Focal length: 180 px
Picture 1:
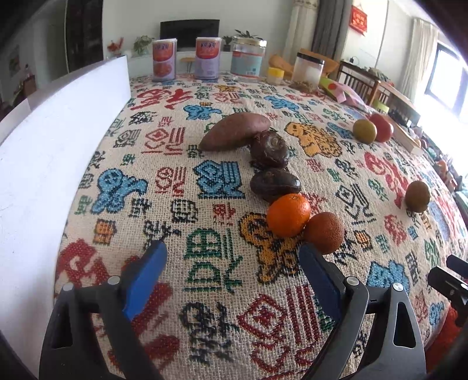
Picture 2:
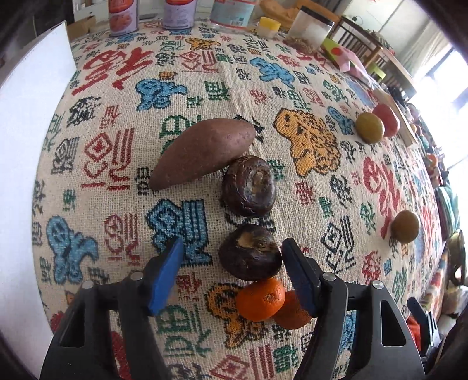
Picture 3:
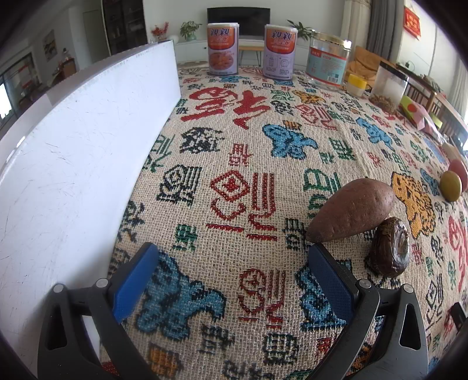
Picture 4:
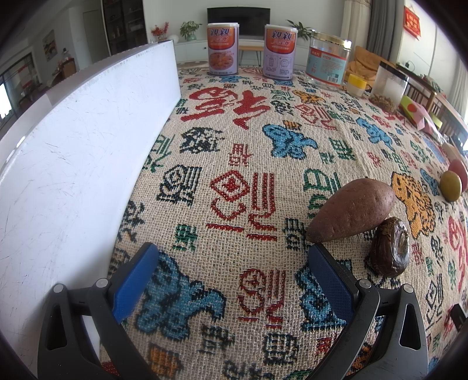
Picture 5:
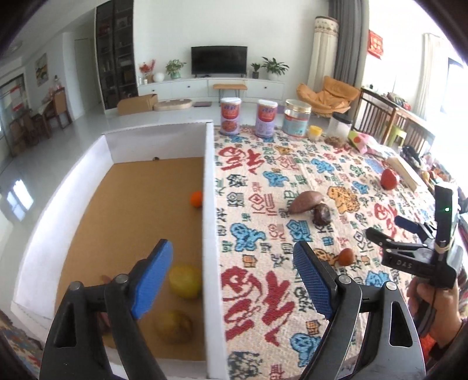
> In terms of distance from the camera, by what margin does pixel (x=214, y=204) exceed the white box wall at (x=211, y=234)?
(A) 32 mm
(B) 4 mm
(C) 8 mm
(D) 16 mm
(A) 32 mm
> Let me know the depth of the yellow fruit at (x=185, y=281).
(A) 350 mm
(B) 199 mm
(B) 199 mm
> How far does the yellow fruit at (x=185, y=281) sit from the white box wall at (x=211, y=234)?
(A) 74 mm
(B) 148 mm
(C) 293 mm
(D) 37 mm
(A) 74 mm
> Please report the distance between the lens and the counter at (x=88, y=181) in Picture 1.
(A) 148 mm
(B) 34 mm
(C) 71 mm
(A) 148 mm
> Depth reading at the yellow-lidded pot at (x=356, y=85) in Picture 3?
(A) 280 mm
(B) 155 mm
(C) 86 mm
(A) 280 mm
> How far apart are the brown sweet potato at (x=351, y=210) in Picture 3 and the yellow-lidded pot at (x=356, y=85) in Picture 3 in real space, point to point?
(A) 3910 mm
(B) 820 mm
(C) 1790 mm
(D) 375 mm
(D) 375 mm
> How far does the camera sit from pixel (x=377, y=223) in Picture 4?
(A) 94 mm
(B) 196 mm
(A) 94 mm
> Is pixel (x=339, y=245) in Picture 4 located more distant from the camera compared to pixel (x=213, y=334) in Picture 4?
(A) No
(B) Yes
(B) Yes
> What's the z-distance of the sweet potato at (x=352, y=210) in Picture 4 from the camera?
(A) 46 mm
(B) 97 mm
(B) 97 mm
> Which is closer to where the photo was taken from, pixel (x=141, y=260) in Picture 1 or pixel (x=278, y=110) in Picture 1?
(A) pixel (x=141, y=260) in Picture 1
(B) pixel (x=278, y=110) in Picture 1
(A) pixel (x=141, y=260) in Picture 1
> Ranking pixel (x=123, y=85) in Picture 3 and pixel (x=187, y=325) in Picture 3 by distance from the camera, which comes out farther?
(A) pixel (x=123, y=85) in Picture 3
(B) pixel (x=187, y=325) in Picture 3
(A) pixel (x=123, y=85) in Picture 3
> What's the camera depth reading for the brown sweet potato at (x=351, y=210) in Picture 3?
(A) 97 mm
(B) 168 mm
(A) 97 mm
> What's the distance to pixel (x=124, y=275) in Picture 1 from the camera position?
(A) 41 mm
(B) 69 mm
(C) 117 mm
(B) 69 mm
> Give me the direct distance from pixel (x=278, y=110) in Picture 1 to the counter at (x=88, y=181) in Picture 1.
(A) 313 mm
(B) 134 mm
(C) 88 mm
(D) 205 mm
(A) 313 mm
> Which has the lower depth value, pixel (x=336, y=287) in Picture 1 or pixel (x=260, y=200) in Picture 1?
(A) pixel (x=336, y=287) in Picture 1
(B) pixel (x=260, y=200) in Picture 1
(A) pixel (x=336, y=287) in Picture 1
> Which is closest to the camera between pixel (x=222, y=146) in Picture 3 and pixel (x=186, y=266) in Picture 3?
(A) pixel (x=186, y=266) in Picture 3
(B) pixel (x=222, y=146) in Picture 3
(A) pixel (x=186, y=266) in Picture 3
